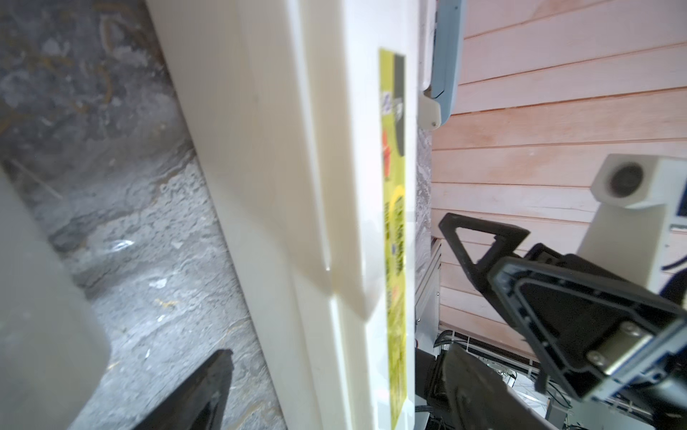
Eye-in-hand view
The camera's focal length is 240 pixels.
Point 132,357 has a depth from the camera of 11 centimeters.
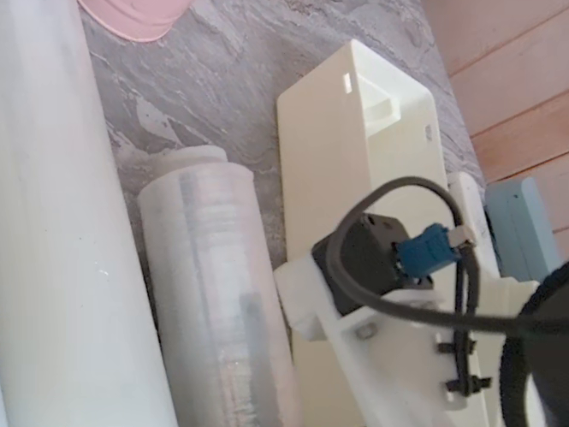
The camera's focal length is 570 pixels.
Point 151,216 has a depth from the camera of 27 centimeters.
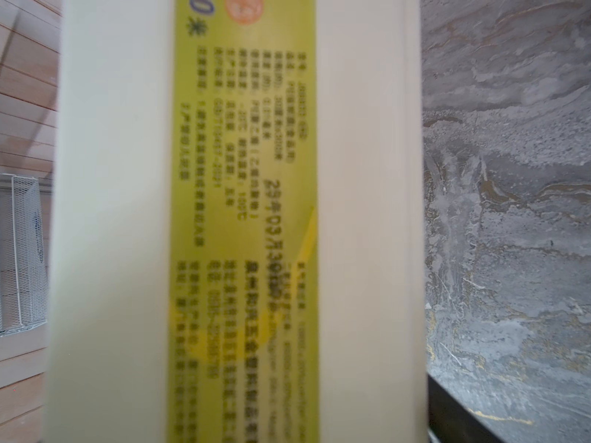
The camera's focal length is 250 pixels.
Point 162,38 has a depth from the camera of 5 centimeters.
